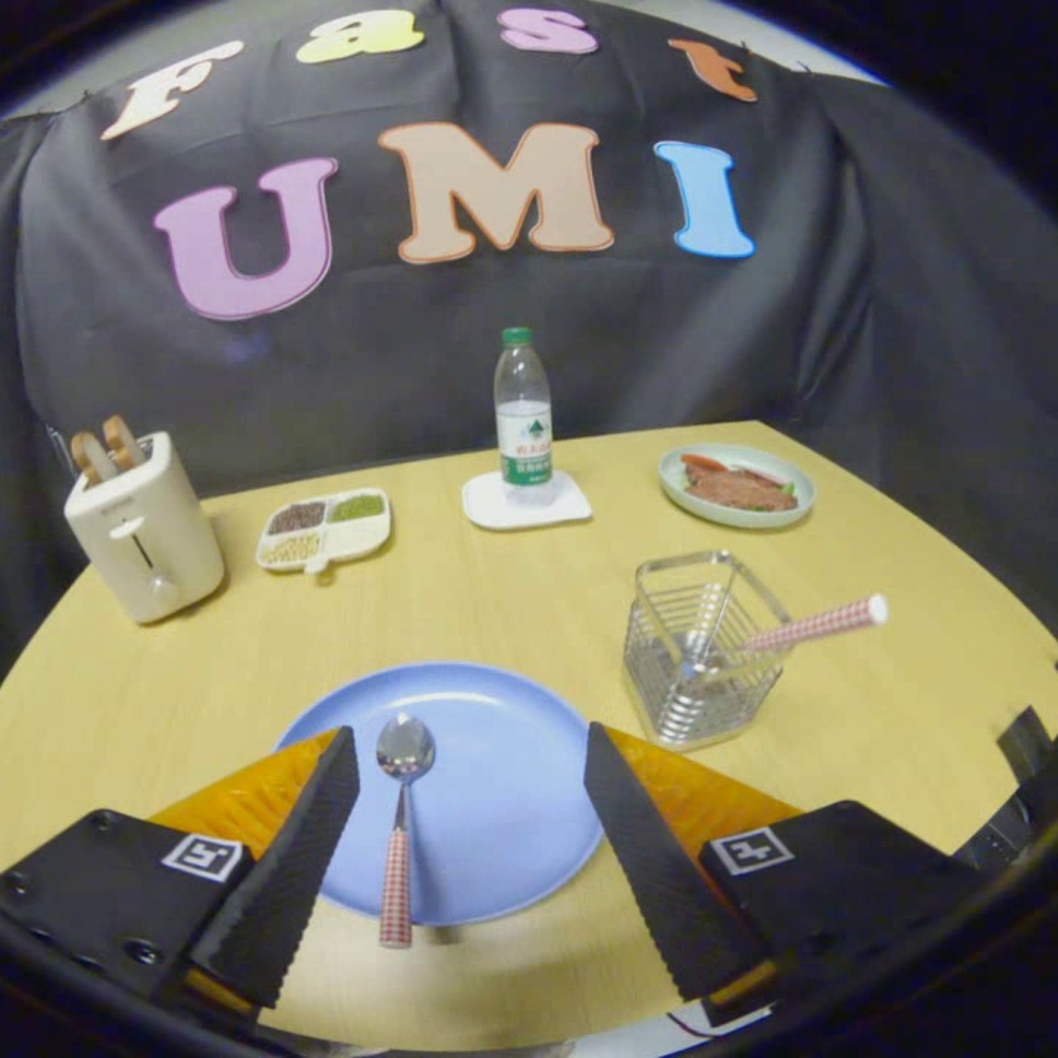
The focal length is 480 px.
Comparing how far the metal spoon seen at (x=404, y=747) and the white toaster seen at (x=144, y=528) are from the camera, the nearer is the metal spoon.
